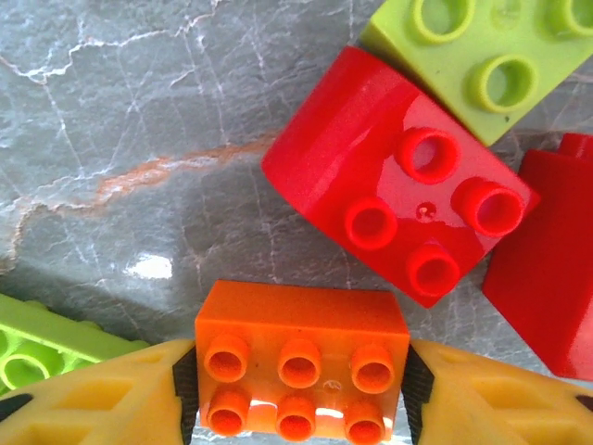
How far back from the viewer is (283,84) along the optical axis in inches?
3.22

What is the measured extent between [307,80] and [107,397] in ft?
0.26

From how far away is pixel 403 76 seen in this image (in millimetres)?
64

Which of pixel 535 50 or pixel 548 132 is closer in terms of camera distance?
pixel 535 50

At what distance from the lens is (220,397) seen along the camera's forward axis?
0.285 ft

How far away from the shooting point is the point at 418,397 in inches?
3.22

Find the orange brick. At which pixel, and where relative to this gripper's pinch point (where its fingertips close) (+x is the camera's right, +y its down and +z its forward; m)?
(301,356), offset (0.000, -0.005, -0.014)

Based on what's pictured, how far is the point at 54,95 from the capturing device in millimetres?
85

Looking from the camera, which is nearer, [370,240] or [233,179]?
[370,240]

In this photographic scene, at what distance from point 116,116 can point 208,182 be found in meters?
0.03

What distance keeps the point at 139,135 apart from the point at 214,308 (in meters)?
0.04

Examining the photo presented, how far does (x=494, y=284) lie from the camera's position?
0.09 m

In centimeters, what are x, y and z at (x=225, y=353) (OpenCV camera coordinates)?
(-1.8, 3.2, 8.5)

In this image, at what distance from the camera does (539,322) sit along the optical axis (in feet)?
0.24

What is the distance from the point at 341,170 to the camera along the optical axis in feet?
0.23

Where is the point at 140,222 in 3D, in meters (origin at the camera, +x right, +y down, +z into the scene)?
(-0.041, 0.001, 0.094)

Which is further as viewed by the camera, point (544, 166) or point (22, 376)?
point (22, 376)

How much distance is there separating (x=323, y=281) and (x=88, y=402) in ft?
0.19
